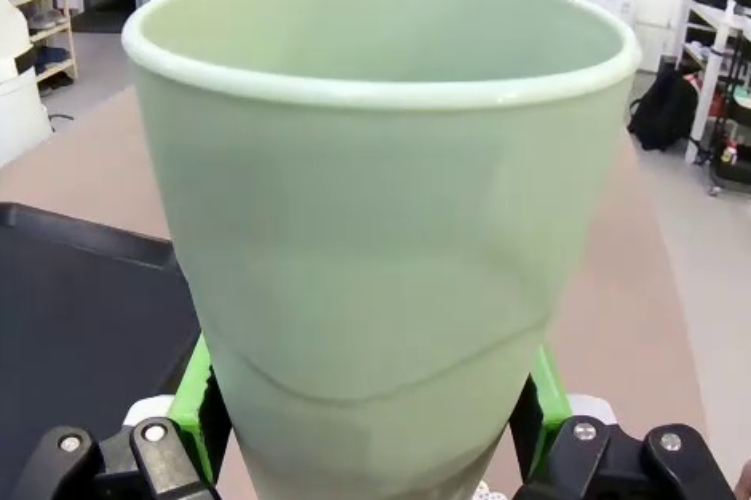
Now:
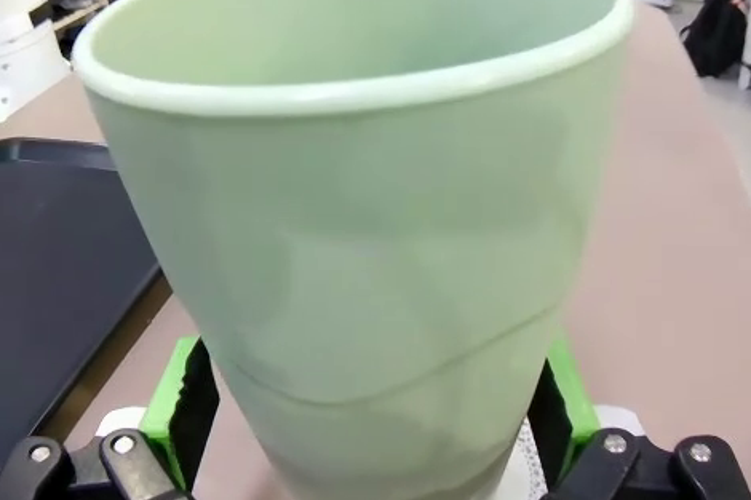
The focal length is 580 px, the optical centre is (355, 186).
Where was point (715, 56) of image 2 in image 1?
[663, 130]
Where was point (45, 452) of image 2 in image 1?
on the gripper
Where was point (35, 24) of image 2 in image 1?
[20, 71]
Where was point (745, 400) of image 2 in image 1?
out of view
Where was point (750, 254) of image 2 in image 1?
[681, 371]
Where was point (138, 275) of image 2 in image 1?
[149, 364]
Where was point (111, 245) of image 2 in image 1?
[119, 330]
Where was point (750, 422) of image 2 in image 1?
out of view
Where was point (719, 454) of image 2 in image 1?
on the gripper
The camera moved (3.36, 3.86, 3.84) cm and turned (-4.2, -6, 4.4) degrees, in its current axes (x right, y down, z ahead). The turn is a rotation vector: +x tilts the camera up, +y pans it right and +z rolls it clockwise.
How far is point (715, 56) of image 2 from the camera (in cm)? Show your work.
In image 1: (663, 130)
Lens distortion: too large to triangulate
Depth: about 236.9 cm
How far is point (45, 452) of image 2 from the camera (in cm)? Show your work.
In image 1: it moves with the camera, so can't triangulate
Depth: about 8.6 cm
